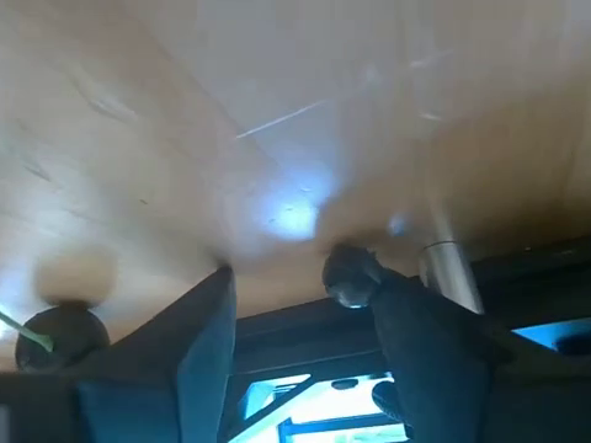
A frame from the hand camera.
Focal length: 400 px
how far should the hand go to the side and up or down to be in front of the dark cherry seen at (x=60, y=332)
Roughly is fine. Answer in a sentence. It needs 0.07 meters to the left and 0.01 meters down.
